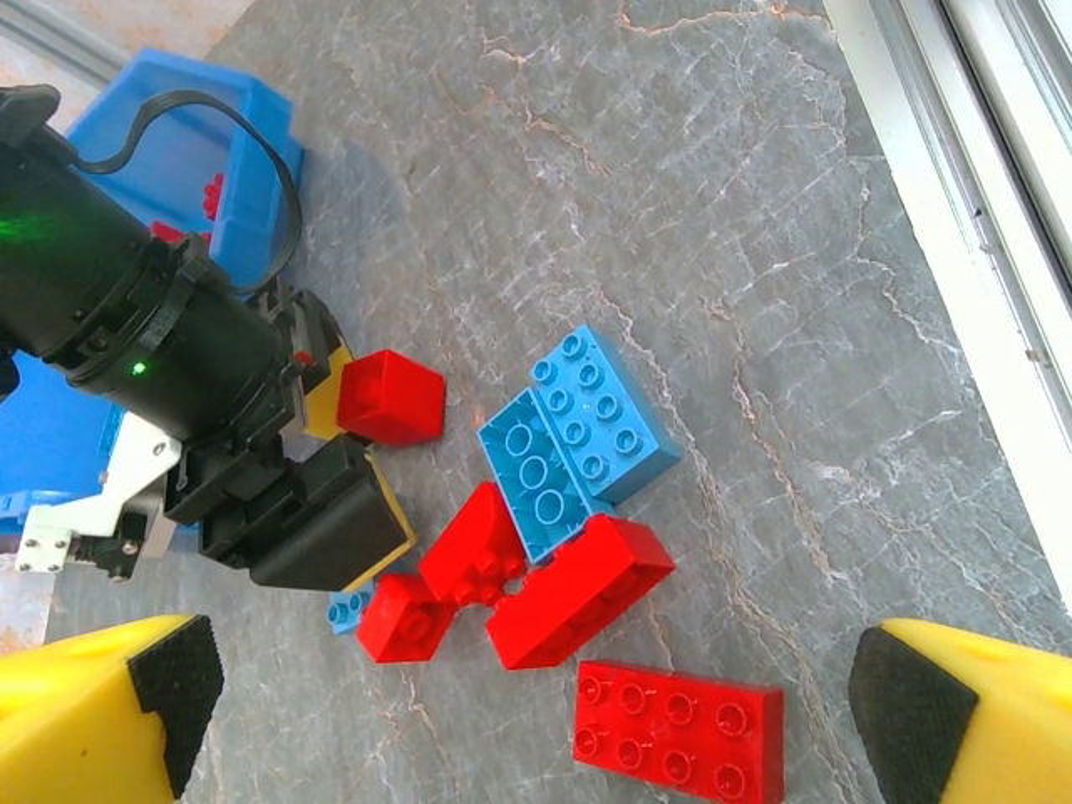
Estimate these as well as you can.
Prompt: The blue lego at (x=347, y=607) is fixed. To meet it, should the red lego at (x=694, y=736) go farther from the camera or closer to the camera? Select one of those two.
A. farther
B. closer
Response: A

Prompt: is the blue brick at (x=612, y=434) less than 1.9 cm across
A. No
B. Yes
Response: A

Prompt: Which way must the blue brick at (x=612, y=434) move to reach the blue lego at (x=347, y=607), left or right?
A. right
B. left
Response: B

Prompt: Given that the blue lego at (x=347, y=607) won't move, must the red lego at (x=694, y=736) go left or right to reach it?
A. left
B. right
Response: A

Prompt: With respect to the picture, does the blue brick at (x=612, y=434) head down or up to reach the red lego at (x=694, y=736)?
A. down
B. up
Response: A

Prompt: Tell me whether the blue lego at (x=347, y=607) needs to go down or up in the image to reach the blue brick at (x=612, y=434).
A. down
B. up
Response: B

